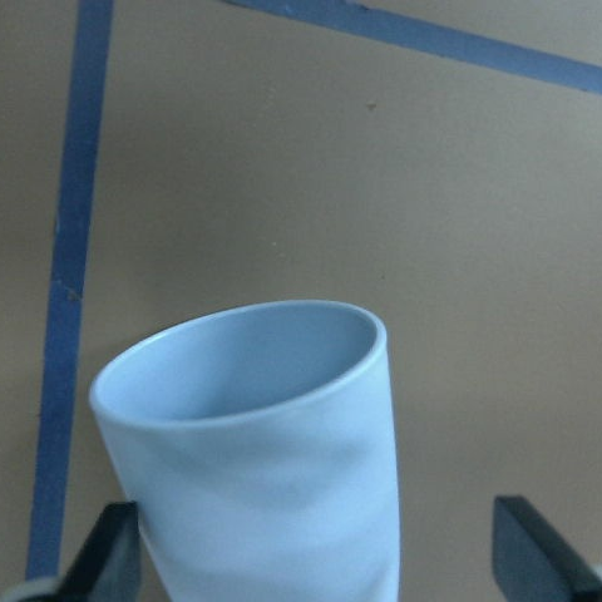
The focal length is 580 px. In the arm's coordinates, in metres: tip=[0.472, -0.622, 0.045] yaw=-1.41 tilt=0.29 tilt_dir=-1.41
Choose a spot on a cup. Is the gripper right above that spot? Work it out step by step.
Cup: pixel (266, 464)
Going straight down, the gripper lands at: (311, 512)
Error right in the picture ≈ -0.018 m
Error up in the picture ≈ 0.024 m
Picture right, in the arm's axes = (cos(yaw), sin(yaw)) = (cos(-1.41), sin(-1.41)) = (0.160, -0.987)
Picture up, in the arm's axes = (-sin(yaw), cos(yaw)) = (0.987, 0.160)
Move = error right × picture right + error up × picture up = -0.018 × (0.160, -0.987) + 0.024 × (0.987, 0.160) = (0.021, 0.022) m
New position = tip + move = (0.472, -0.622) + (0.021, 0.022) = (0.493, -0.600) m
Length of the move = √(0.021² + 0.022²) = 0.030 m
Lined up (within 0.02 m)? 0.030 ≥ 0.02, so no
